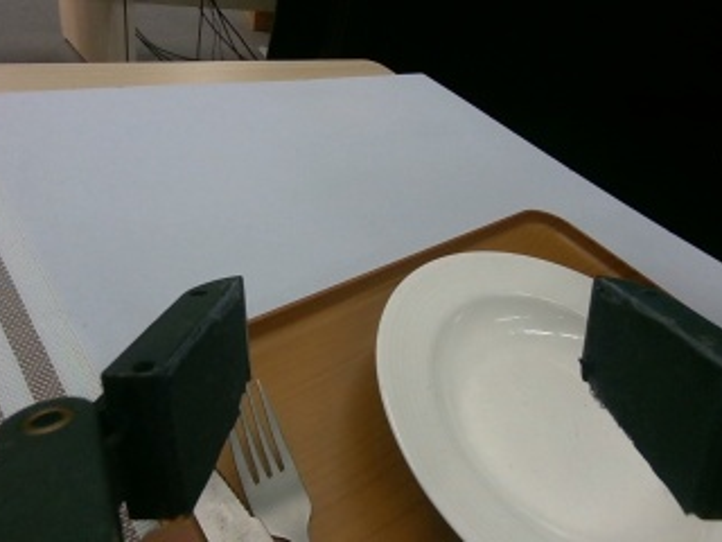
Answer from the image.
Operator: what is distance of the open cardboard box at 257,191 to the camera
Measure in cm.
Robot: This photo doesn't show any open cardboard box.
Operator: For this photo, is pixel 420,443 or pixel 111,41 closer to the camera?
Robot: Should be pixel 420,443.
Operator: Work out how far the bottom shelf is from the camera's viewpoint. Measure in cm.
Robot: This photo doesn't show any bottom shelf.
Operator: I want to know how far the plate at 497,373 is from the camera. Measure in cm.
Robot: I'd estimate 27.7cm.
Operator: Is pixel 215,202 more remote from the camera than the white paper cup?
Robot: I can't answer that: there isn't a white paper cup in the photo.
